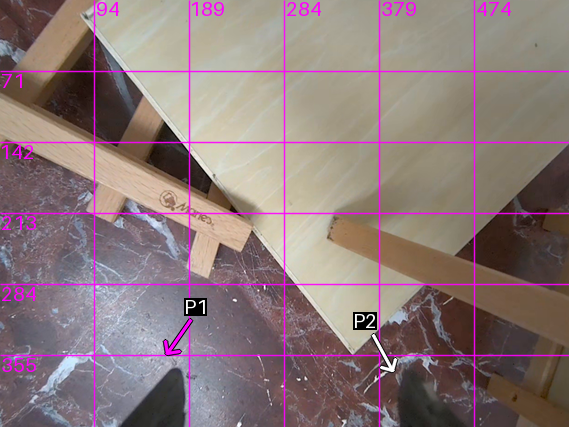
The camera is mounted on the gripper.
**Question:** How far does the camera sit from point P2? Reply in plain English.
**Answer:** Estimated at 27.9cm.

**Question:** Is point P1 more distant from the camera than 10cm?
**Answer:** Yes.

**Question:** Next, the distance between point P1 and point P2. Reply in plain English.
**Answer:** The distance is about 19.4cm.

